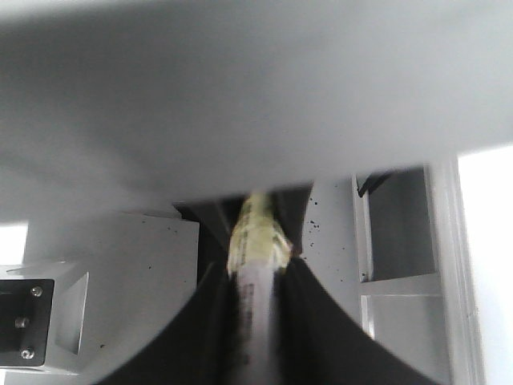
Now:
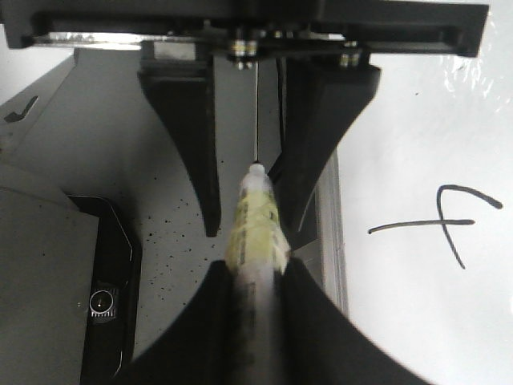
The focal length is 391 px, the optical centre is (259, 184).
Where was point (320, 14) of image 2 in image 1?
moved
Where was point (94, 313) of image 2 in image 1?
hidden
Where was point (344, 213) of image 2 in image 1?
[477, 267]
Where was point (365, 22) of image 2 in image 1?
moved
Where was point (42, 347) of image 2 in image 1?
hidden
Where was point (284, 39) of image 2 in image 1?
moved
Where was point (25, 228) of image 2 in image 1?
[130, 247]
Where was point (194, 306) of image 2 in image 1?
on the gripper
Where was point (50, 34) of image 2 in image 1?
moved
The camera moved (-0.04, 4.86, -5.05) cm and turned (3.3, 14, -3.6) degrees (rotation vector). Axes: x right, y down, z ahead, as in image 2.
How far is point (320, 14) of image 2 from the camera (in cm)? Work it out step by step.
Match in image 1: it moved, so can't triangulate
Estimated depth ~ 11.6 cm
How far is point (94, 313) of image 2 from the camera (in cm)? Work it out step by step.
Match in image 1: hidden, so can't triangulate
Estimated depth ~ 82.2 cm
